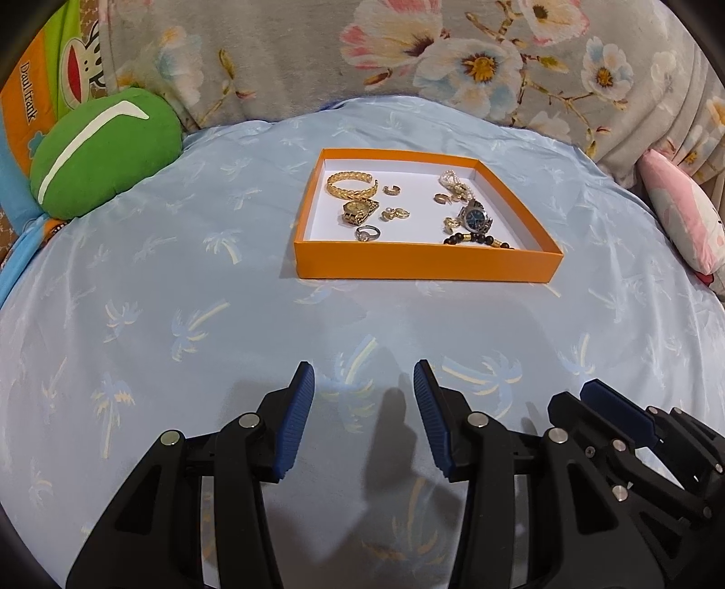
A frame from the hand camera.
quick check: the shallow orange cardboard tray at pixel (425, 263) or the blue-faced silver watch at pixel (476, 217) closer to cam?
The shallow orange cardboard tray.
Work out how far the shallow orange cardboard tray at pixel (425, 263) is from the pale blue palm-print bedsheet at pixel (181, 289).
17.9 centimeters.
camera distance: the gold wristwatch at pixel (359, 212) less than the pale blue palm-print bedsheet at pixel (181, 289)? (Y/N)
N.
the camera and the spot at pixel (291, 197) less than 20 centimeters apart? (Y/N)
N.
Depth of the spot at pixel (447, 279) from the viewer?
19.4 centimeters.
